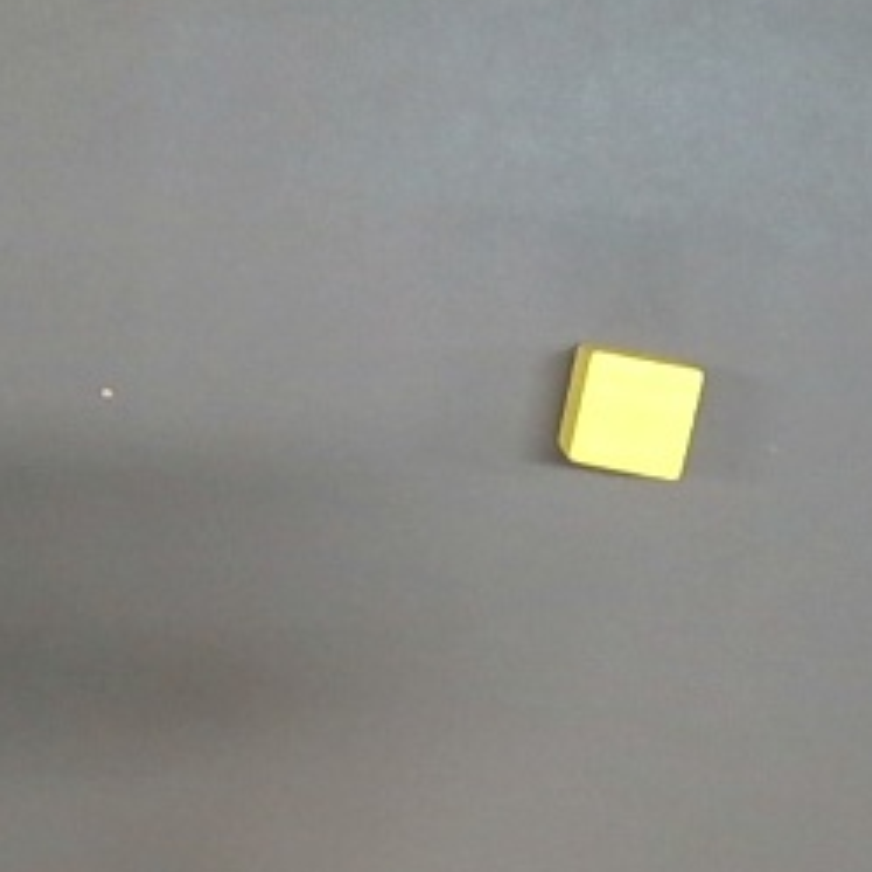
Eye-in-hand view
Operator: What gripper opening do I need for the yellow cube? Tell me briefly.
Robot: Just about 2.1 inches.
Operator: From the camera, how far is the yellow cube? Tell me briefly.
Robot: Estimated at 23.0 inches.
